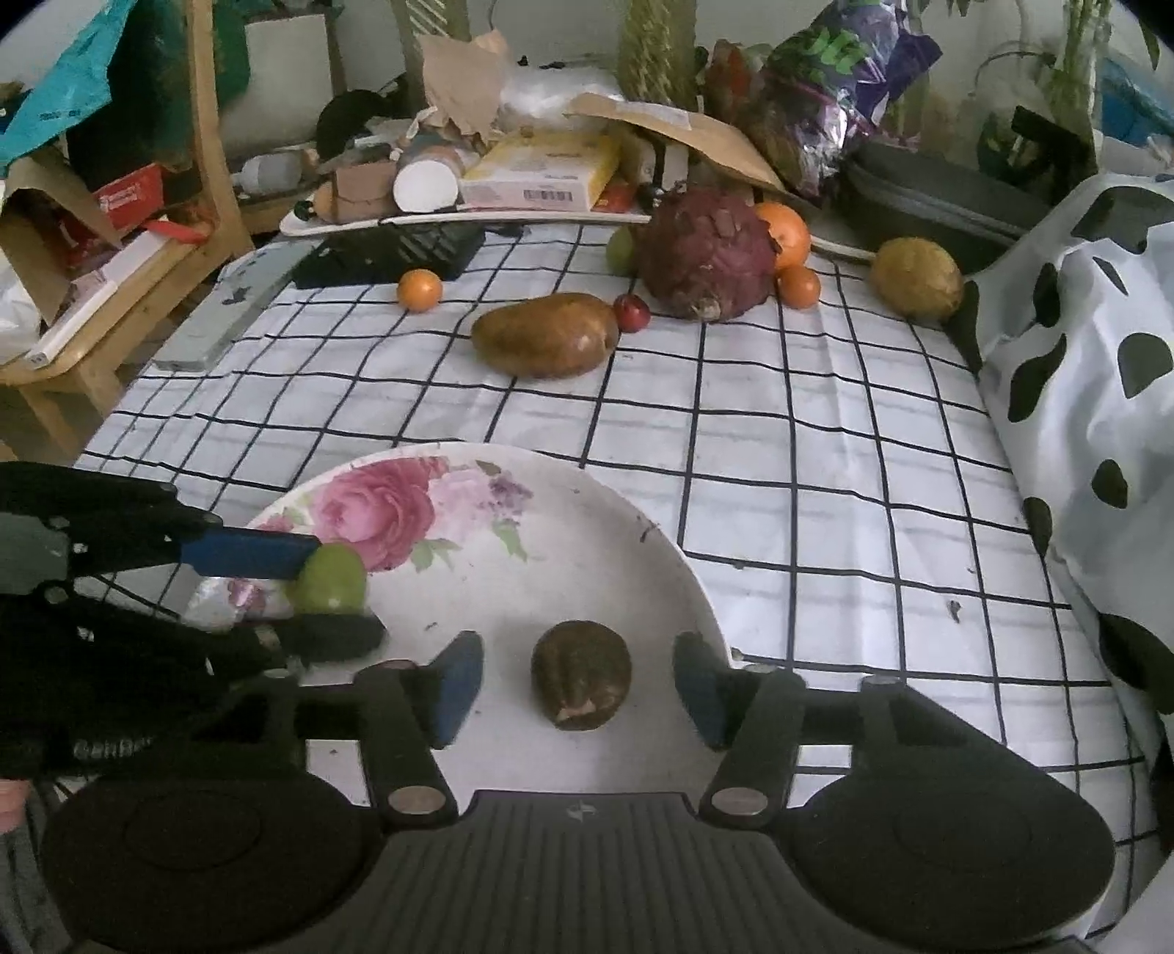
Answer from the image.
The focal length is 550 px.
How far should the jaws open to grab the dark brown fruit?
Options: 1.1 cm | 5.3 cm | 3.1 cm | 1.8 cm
3.1 cm
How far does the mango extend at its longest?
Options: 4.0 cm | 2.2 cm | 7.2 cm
7.2 cm
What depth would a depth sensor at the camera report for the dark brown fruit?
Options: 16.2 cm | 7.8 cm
16.2 cm
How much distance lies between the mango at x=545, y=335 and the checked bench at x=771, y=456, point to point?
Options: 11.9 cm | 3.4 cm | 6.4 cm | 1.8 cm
11.9 cm
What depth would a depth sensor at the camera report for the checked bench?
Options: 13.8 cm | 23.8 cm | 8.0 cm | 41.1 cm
23.8 cm
